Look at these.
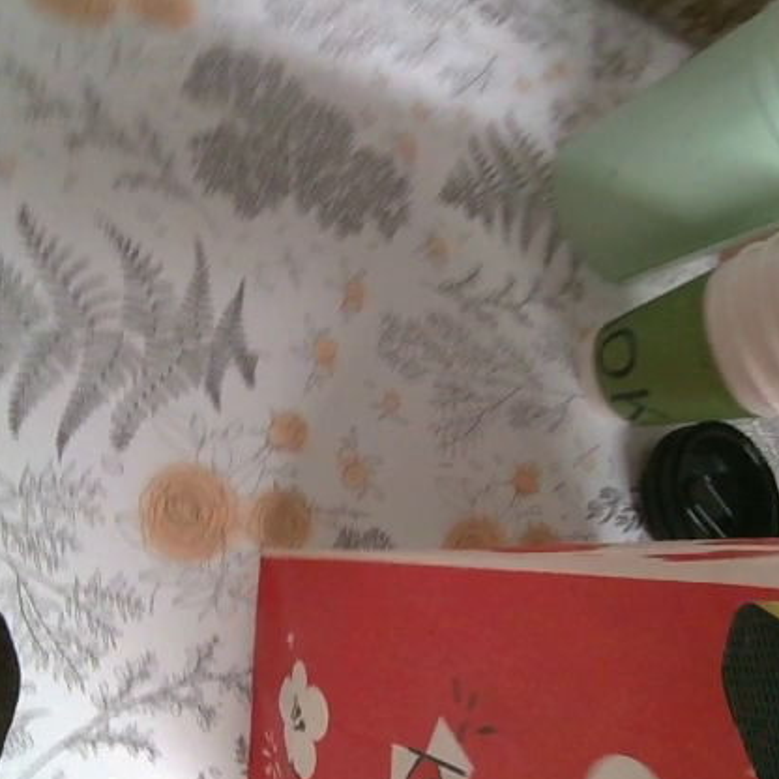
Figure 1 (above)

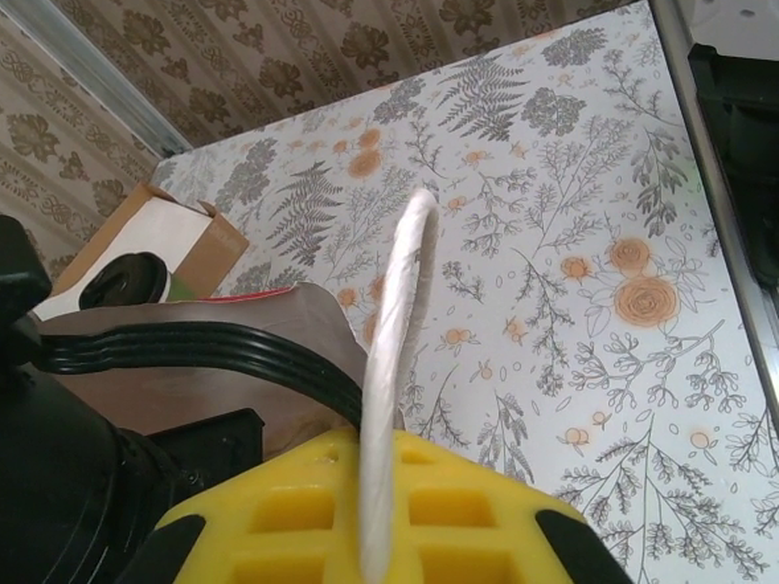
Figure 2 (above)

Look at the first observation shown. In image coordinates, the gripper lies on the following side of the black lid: left.
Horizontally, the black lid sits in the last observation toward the left.
